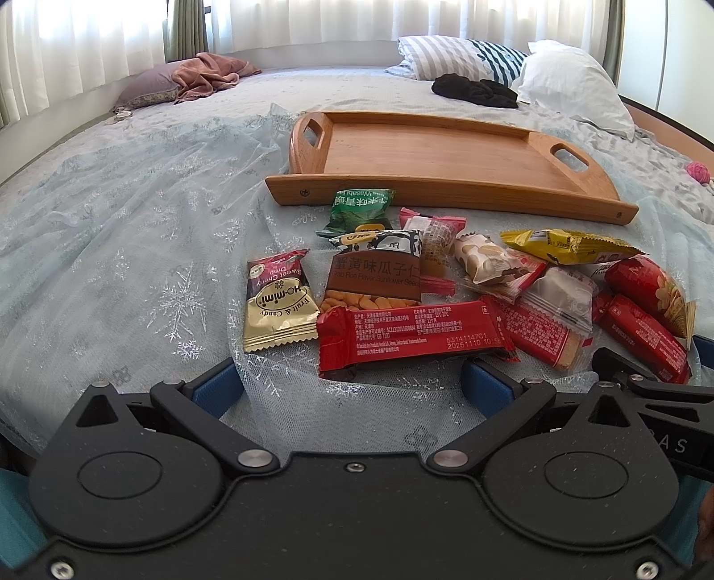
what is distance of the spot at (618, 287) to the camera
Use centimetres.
16.9 cm.
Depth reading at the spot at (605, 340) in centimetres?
15.8 cm, roughly.
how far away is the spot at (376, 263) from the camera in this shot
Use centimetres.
It's roughly 17.4 cm from the lens.
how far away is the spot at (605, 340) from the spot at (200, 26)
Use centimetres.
Best guess: 190.3 cm.
